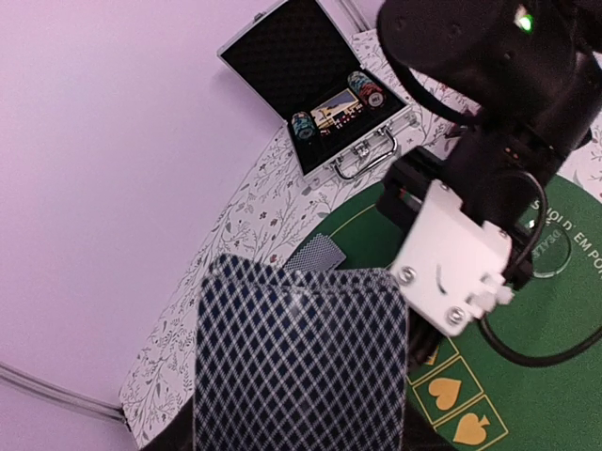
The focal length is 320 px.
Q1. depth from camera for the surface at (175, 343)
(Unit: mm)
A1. About 530 mm.

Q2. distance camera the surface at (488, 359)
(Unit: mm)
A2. Around 234 mm.

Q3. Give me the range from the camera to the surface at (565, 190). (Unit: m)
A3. 0.257 m, roughly.

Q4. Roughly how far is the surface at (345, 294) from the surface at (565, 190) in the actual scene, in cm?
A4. roughly 33.4 cm

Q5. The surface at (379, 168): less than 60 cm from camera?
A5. Yes.

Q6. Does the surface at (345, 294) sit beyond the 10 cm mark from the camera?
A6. No.

